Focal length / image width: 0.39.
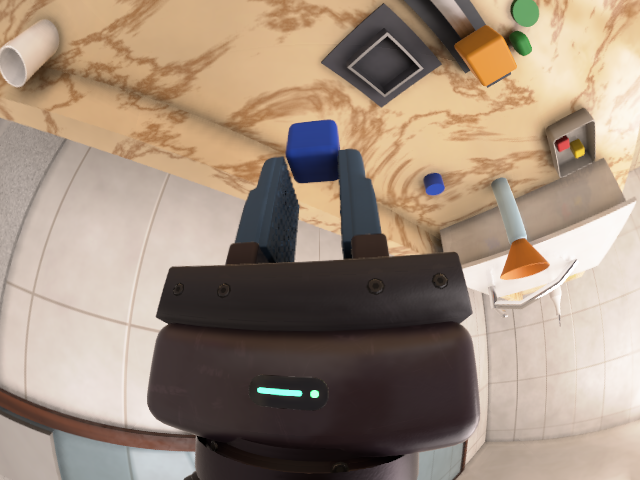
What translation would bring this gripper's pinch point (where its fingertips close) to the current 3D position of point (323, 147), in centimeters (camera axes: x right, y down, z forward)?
(0.3, -1.2, -1.7)

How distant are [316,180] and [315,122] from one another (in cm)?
3.1

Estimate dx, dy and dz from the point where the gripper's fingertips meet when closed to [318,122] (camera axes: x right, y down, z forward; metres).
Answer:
(0.001, -0.030, -0.009)

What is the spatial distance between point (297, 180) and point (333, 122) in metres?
0.04

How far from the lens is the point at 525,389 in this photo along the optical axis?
1674 millimetres

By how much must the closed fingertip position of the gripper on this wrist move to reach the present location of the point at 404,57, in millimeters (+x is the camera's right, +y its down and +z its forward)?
(100, -181, 96)

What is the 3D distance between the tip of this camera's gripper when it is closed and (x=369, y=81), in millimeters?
202

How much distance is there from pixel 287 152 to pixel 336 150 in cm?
2.3

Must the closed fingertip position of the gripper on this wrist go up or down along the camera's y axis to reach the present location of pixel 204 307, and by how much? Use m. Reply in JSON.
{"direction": "down", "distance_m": 0.051}

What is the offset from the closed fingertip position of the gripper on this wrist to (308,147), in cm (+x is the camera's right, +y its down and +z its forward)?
(-0.4, -1.3, -1.6)

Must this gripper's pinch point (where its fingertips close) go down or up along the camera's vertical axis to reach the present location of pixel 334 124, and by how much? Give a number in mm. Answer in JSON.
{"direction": "up", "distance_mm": 28}

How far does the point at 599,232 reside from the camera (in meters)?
0.32

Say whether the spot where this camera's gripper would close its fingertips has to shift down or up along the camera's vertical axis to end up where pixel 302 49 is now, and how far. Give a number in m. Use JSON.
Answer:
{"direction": "up", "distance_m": 0.186}

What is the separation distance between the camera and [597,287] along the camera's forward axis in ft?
4.42

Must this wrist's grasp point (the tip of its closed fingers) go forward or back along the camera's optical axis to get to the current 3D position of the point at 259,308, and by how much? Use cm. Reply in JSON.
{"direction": "back", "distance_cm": 6.4}

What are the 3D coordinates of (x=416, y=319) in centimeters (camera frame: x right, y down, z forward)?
(2.4, 2.0, 5.6)

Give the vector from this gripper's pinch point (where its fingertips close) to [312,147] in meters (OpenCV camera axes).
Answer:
(-0.002, -0.013, -0.016)

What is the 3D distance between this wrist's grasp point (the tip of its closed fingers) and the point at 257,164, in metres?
0.26

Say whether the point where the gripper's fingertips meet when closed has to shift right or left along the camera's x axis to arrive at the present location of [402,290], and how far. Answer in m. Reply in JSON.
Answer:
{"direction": "right", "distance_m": 0.023}

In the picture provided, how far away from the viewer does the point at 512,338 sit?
2.02 meters
